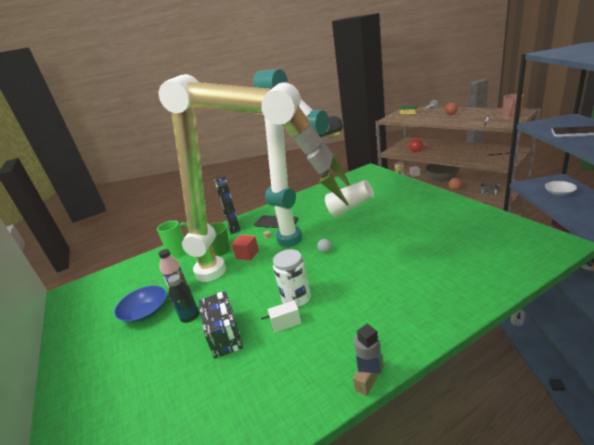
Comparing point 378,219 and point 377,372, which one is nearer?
point 377,372

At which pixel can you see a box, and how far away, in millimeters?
(227, 205), 1269 millimeters

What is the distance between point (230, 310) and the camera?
0.848m

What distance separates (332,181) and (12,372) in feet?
2.621

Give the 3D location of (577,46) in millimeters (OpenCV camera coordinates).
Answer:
(886, -555, 1164)

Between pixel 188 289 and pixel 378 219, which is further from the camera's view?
pixel 378 219

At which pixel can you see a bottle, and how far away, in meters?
(182, 299), 0.921 meters

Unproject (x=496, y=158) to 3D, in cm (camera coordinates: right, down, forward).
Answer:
(100.7, -32.2, 186.7)

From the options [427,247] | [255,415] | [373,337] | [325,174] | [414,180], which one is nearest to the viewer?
[373,337]

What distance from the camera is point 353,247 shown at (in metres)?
1.120

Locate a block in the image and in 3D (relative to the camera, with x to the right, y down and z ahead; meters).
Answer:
(284, 316), at (-0.029, 0.220, 0.861)

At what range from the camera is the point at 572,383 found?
4.650 ft

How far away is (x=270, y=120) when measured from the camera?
786 mm

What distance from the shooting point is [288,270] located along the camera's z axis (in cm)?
87.6

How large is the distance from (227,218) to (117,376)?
0.605 meters

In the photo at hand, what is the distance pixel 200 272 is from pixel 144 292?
166 mm

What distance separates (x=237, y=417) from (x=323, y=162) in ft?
1.804

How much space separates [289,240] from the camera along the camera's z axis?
1.169 metres

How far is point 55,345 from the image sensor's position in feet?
3.173

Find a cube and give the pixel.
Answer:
(245, 247)

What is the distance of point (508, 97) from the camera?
177.3cm
